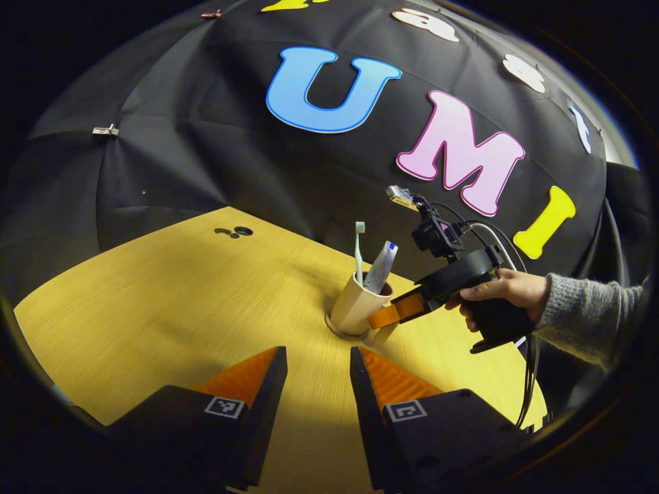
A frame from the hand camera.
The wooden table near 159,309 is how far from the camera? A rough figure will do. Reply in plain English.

233 millimetres from the camera.

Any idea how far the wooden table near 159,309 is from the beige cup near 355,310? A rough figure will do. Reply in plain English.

My estimate is 300 millimetres.

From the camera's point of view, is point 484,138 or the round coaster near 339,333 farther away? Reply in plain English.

Point 484,138 is more distant.

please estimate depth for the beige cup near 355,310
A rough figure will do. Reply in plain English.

The camera is 330 millimetres from the beige cup near 355,310.

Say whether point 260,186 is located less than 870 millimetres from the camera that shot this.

yes

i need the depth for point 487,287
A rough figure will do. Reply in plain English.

About 200 millimetres.

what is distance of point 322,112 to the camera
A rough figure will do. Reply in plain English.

It's roughly 463 millimetres from the lens.

